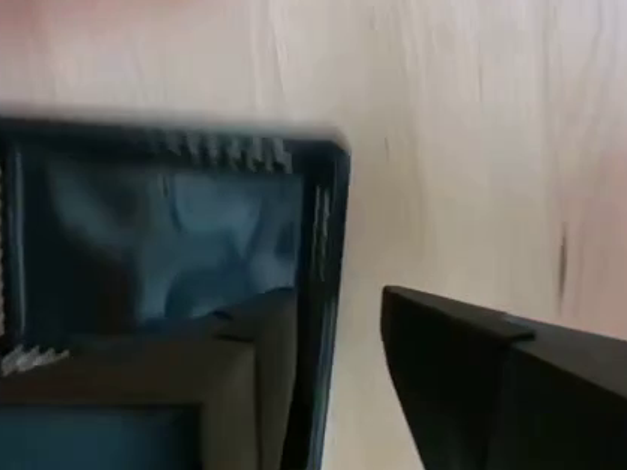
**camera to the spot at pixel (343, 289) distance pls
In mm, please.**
188

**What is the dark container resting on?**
The dark container is on a light wood-look surface.

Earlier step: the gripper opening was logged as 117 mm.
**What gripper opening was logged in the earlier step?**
The gripper opening was logged as 117 mm.

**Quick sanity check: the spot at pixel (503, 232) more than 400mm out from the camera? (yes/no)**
No

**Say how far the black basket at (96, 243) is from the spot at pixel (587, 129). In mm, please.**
188

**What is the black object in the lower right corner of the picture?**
It looks like one of the gripper's own fingers.

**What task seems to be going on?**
Reaching into or handling a container.

